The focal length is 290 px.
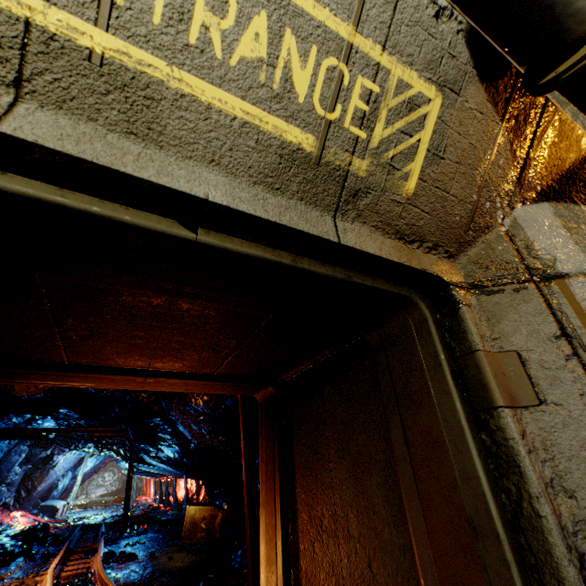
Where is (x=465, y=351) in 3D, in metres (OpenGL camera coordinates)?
(0.64, -0.21, -1.08)

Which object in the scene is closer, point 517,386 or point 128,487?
point 517,386

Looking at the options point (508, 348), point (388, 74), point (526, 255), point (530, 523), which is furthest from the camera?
point (526, 255)

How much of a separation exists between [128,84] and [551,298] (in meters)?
1.56

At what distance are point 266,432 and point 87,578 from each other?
7424 millimetres

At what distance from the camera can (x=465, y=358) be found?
3.53 ft

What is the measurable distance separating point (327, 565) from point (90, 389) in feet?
34.9

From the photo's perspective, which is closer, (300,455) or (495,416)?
(495,416)

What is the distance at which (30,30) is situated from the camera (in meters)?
0.63

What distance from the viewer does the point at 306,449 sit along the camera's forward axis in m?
1.86

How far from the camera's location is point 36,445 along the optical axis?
1642 cm

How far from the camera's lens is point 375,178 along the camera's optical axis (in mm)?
1039

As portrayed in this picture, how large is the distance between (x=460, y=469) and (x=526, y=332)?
1.81 feet

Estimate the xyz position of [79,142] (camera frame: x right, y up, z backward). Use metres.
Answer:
(-0.49, 0.34, -0.67)

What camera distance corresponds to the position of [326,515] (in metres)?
1.58

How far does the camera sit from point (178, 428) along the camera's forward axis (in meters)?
10.7

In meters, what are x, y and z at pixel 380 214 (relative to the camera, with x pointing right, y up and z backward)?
(0.32, 0.29, -1.08)

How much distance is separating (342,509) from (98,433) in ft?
46.2

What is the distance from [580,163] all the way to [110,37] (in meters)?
2.00

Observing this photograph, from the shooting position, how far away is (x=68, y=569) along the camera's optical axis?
22.4 feet

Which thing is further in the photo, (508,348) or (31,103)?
(508,348)

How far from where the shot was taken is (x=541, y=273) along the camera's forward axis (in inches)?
47.1

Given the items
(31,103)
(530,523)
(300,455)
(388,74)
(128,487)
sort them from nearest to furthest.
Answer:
1. (31,103)
2. (530,523)
3. (388,74)
4. (300,455)
5. (128,487)
